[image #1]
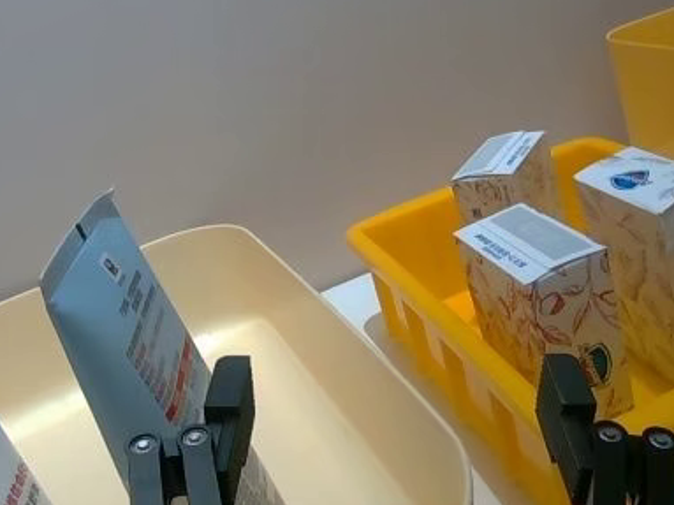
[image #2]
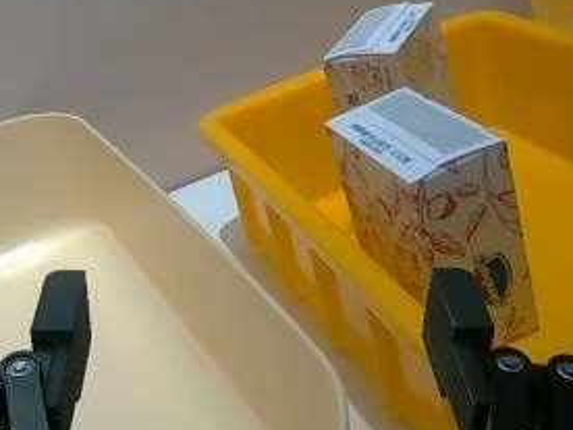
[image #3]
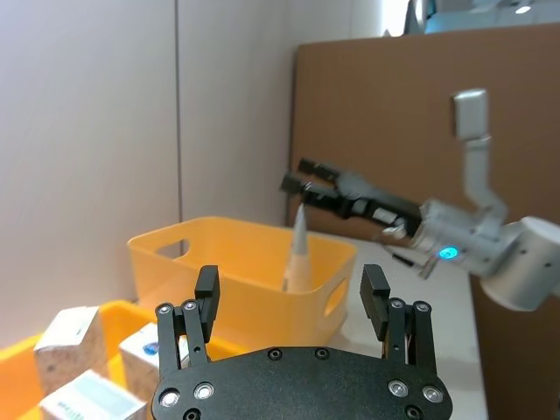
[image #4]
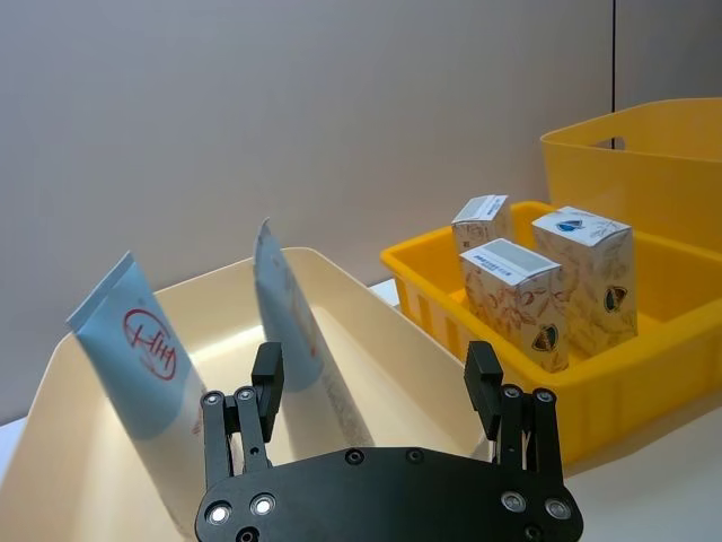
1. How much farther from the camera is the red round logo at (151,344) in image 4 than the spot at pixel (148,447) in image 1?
5.8 centimeters
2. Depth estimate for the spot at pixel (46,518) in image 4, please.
approx. 25.9 centimeters
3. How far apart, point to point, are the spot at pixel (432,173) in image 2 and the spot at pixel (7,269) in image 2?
approx. 29.4 centimeters
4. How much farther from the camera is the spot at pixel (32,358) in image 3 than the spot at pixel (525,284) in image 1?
8.7 centimeters
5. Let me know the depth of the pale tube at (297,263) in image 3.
approx. 48.7 centimeters
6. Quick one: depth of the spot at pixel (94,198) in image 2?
approx. 45.3 centimeters
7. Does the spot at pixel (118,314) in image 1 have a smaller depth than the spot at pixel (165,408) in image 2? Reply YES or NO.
YES
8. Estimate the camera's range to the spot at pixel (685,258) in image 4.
approx. 31.0 centimeters
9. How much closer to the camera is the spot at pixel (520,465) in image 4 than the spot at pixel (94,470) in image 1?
25.9 centimeters
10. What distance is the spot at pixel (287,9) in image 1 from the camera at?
approx. 44.8 centimeters
